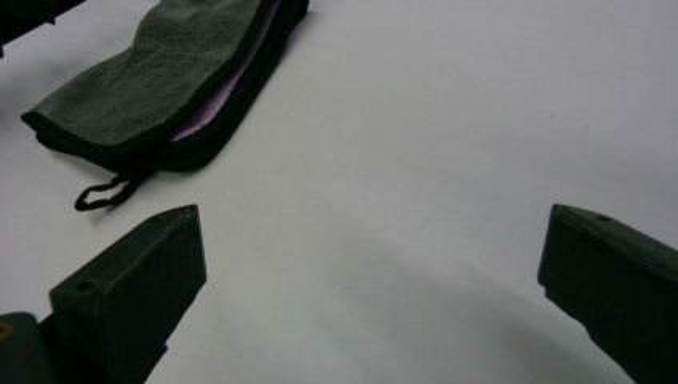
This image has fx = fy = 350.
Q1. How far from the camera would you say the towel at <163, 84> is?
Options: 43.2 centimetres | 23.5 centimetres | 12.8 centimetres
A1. 23.5 centimetres

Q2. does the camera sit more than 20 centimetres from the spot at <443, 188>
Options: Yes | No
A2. No

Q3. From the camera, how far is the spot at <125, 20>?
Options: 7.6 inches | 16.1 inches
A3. 16.1 inches

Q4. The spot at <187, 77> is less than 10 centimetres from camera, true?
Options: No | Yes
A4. No

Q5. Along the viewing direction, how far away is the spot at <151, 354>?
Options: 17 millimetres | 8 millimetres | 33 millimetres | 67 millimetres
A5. 67 millimetres

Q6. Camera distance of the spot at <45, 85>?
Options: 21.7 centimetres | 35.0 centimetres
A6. 35.0 centimetres

